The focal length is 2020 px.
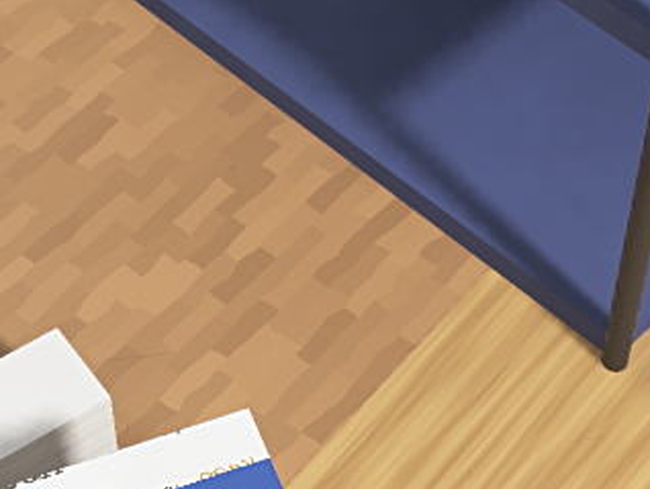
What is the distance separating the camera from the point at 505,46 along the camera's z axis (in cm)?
81.5

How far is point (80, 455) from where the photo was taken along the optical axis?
691 millimetres

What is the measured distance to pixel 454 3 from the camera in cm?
82.9

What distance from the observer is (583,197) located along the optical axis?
30.18 inches

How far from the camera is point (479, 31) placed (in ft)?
2.689

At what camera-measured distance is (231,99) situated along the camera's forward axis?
81.3 cm
